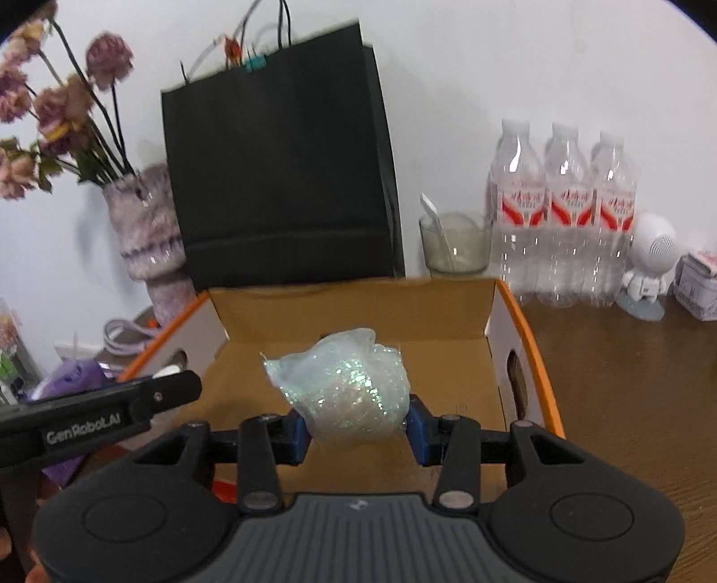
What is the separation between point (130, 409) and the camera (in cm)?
10.5

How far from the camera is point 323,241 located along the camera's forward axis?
324 millimetres

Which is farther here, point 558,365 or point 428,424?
point 558,365

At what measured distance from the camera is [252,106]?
27.1cm

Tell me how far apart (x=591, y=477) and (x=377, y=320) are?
298mm

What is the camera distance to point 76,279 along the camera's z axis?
2.013 feet

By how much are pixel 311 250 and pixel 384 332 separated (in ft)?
0.38

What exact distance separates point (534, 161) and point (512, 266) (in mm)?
129

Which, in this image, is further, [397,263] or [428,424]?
[397,263]

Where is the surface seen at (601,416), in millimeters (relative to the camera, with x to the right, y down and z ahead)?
(208, 80, 224)

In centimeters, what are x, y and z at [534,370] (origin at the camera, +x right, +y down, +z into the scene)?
(11.4, 3.1, 19.6)

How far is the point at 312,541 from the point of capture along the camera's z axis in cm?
4.5

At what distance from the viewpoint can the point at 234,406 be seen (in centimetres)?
30.1

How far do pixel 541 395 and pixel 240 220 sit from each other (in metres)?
0.33

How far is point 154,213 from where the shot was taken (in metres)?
0.35

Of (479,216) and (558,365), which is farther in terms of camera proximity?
(479,216)

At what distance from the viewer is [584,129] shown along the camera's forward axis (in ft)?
0.94

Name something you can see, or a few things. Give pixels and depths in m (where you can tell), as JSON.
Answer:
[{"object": "glittery clear plastic bag", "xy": [345, 395]}, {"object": "black paper bag", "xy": [282, 175], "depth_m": 0.300}, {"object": "glass", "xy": [455, 244]}]
